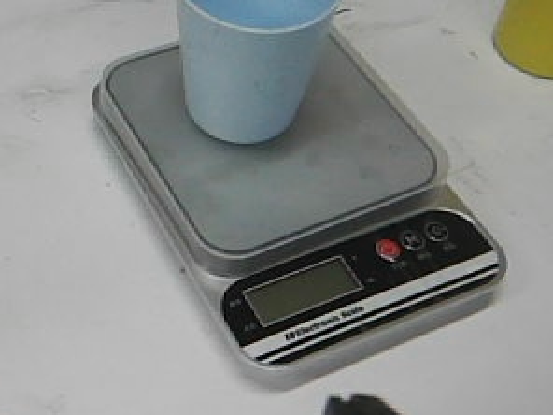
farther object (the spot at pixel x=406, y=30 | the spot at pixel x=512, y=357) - the spot at pixel x=406, y=30
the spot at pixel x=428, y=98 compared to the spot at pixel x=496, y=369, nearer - the spot at pixel x=496, y=369
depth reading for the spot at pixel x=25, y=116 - 50.7 cm
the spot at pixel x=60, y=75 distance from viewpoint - 53.1 cm
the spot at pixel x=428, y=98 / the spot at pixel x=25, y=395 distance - 29.6 cm
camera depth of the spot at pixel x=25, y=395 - 39.7 cm
